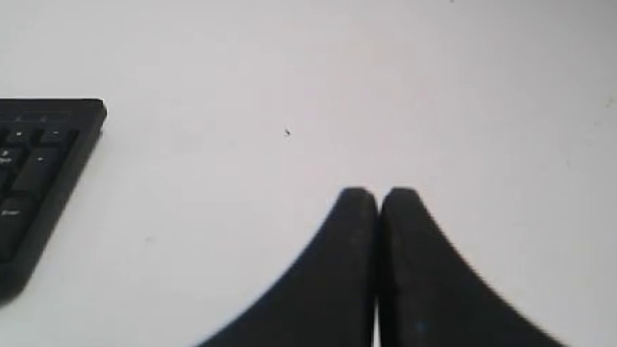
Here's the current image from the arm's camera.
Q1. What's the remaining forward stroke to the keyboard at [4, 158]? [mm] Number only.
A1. 234

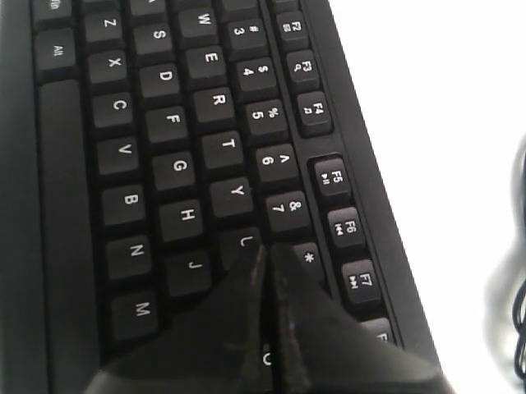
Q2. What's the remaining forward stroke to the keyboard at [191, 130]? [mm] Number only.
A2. 55

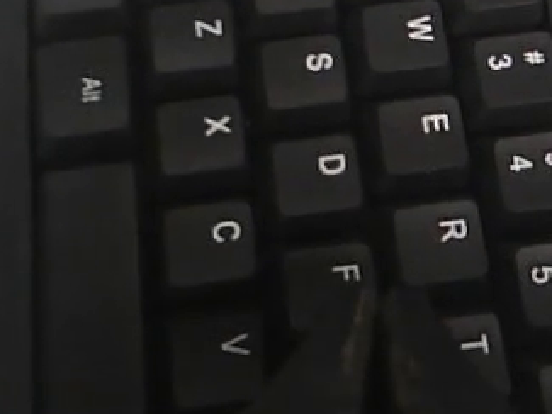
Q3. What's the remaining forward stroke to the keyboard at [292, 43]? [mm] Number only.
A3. 49

